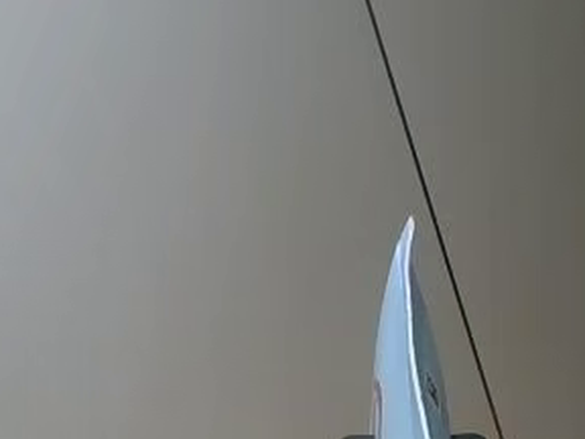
**Estimate the distance between the camera and the spot at (94, 192). Report lengths in centimeters. Round it. Number only.**
39

**Between the spot at (167, 106) and the spot at (120, 265), how far is it? Report lengths in centimeters. Round it. Number only.**
8

**What's the depth to the spot at (346, 43)? Report lengths in centimeters. Round it. Number only.**
51

**Which is further into the scene, the spot at (571, 289) or the spot at (120, 265)?**
spot at (571, 289)

